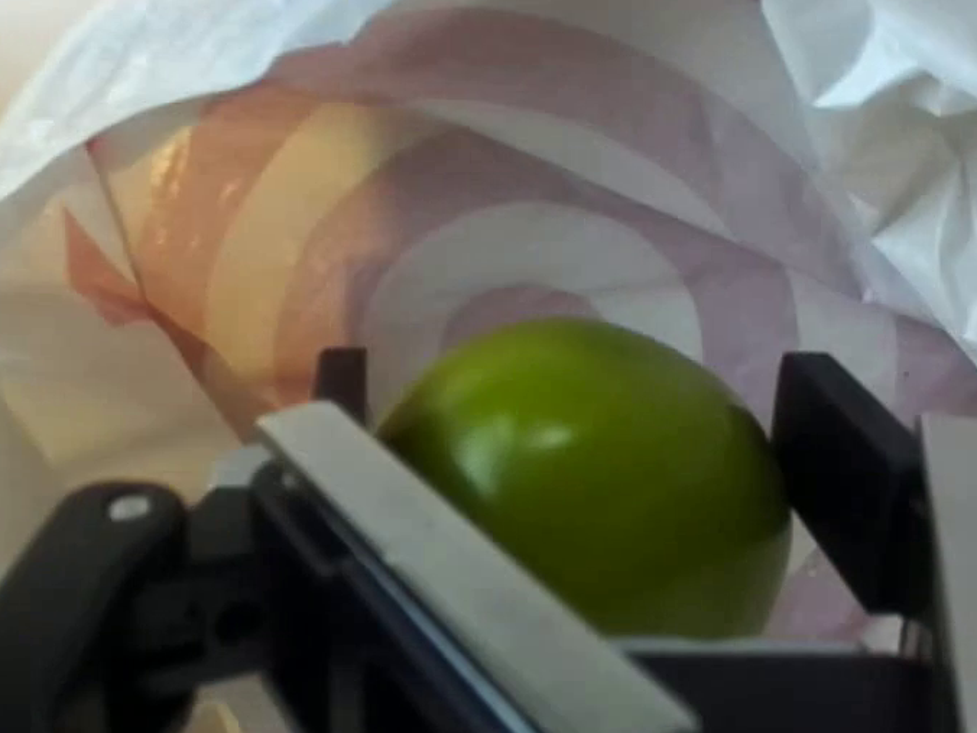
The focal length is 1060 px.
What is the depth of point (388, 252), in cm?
27.1
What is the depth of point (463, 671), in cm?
8.3
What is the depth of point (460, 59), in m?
0.256
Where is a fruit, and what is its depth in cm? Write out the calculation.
Position in the image: (601, 486)
Edge pixels: (468, 341), (772, 604)
Span in the image = √((772 − 468)² + (604 − 341)²) = 402 px
True span ≈ 5.4 cm
Distance from the camera = focal length × true span / span in the image = 1060 × 5.4 / 402 = 14.2 cm
